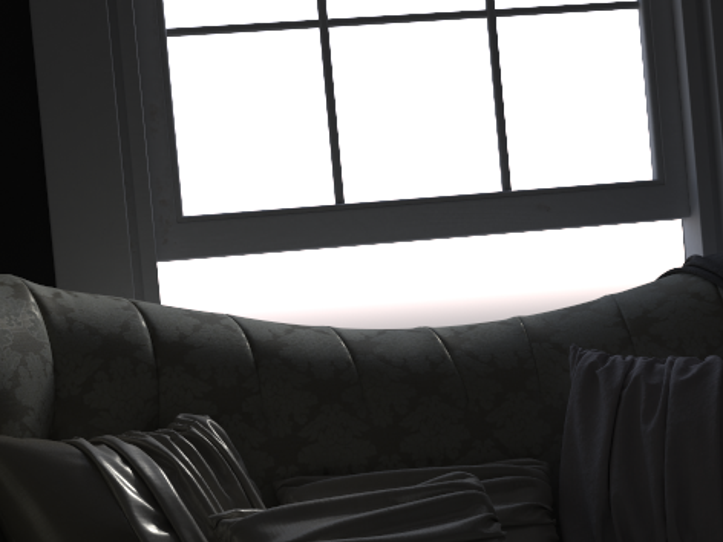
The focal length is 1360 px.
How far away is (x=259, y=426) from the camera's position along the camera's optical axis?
8.63ft

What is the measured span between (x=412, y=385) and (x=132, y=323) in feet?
1.88

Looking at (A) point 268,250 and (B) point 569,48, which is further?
(B) point 569,48

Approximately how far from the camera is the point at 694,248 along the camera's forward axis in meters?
3.52

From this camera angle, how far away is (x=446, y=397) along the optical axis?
2735 mm

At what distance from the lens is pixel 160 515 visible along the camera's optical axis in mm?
2207

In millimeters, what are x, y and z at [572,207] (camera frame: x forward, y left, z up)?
(3473, -527, 157)

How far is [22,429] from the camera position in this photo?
236 centimetres

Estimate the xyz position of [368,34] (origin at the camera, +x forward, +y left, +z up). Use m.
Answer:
(3.43, -0.01, 0.58)

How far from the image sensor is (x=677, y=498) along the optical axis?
243 centimetres

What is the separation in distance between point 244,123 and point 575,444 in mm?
1232

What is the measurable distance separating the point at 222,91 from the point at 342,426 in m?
1.06

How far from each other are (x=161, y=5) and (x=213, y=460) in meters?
1.35

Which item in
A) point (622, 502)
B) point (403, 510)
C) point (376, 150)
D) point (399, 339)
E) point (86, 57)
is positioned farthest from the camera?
point (376, 150)

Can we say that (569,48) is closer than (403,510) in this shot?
No

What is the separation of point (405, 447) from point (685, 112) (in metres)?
1.35

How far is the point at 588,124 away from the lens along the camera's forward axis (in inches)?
139

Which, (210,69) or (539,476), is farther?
(210,69)

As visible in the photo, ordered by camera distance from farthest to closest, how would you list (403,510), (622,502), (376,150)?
(376,150) > (622,502) > (403,510)

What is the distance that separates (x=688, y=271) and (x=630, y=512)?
28.6 inches

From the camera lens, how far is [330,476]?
2596 millimetres

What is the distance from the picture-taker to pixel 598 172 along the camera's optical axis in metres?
3.52

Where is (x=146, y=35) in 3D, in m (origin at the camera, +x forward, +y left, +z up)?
(3.30, 0.52, 0.56)
